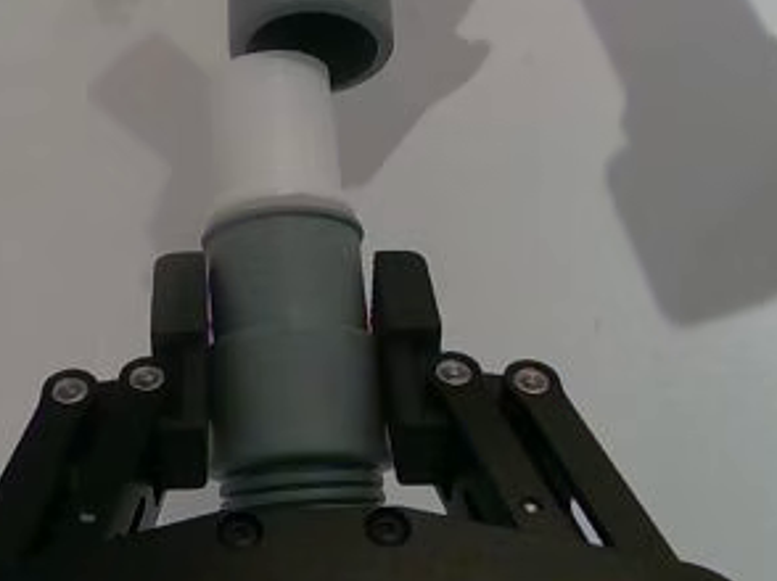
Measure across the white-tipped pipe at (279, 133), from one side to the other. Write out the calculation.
Physical size ≈ 2.1 cm
Edge pixels: (213, 141), (334, 127)
Size in pixels = √((334 − 213)² + (141 − 127)²) = 122 px
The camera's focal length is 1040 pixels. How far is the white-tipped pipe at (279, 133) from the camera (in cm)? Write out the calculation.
Distance from the camera = focal length × physical size ÷ size in pixels = 1040 × 2.1 ÷ 122 = 17.9 cm
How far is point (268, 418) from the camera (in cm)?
15.5
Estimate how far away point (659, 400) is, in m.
0.249
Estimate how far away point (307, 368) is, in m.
0.158
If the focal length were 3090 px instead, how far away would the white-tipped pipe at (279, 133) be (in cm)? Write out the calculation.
Distance from the camera = focal length × physical size ÷ size in pixels = 3090 × 2.1 ÷ 122 = 53.2 cm
